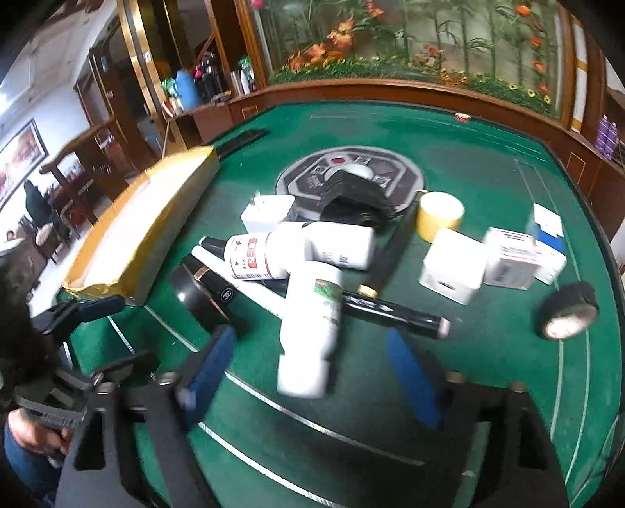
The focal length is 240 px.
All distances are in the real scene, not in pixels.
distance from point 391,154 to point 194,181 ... 299 mm
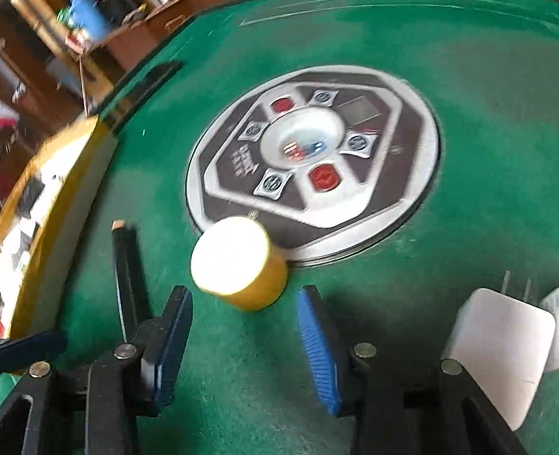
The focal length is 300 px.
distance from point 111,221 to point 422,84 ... 293 mm
